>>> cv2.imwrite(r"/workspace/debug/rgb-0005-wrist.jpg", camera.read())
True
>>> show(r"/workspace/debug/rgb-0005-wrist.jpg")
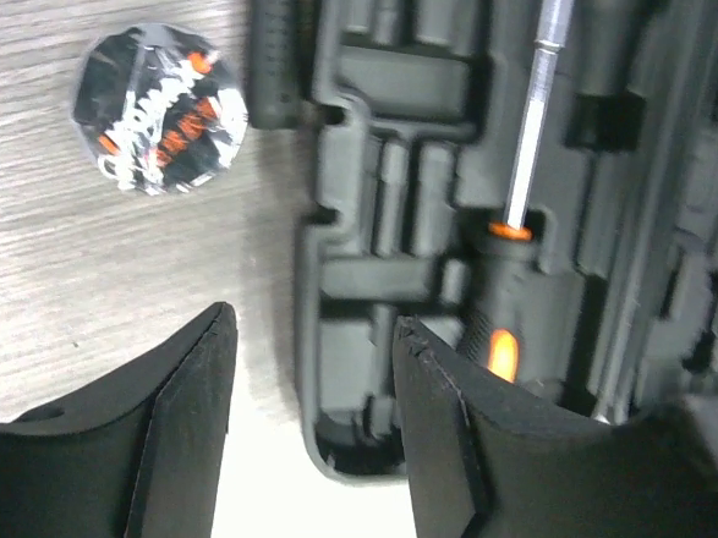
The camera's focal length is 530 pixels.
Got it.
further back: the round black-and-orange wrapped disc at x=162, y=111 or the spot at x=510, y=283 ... spot at x=510, y=283
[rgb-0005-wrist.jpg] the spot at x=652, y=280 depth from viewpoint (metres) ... 0.24
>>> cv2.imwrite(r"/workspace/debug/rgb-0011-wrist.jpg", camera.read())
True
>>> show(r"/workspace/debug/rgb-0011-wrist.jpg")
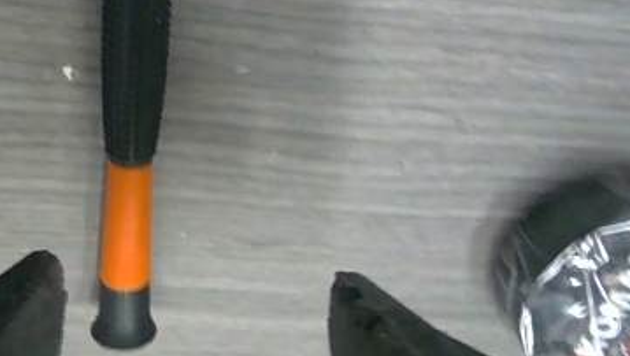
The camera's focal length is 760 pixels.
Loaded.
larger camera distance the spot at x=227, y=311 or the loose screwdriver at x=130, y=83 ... spot at x=227, y=311
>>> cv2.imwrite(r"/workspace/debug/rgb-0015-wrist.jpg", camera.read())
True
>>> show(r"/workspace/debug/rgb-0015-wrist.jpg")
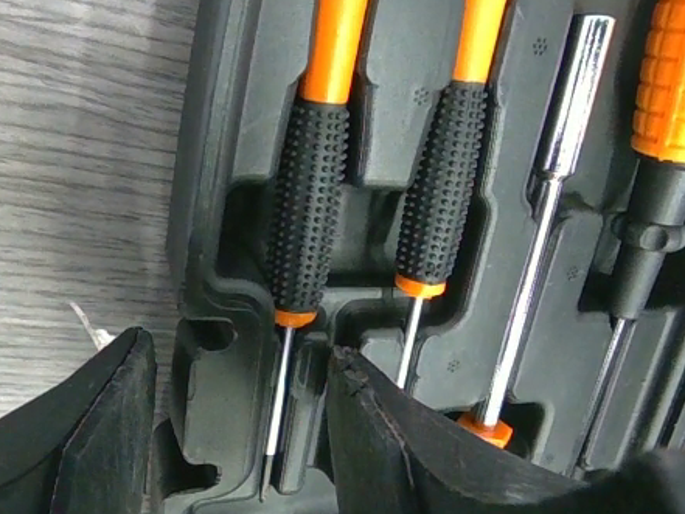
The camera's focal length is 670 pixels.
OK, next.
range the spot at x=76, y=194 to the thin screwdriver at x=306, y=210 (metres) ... 0.05
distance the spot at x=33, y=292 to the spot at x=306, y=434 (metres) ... 0.07
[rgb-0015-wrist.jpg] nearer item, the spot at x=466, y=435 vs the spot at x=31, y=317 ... spot at x=466, y=435
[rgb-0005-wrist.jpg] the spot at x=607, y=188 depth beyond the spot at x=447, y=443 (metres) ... 0.14
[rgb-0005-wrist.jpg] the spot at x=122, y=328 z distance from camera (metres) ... 0.19
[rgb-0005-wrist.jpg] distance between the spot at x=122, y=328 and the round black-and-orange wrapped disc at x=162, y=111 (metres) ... 0.08
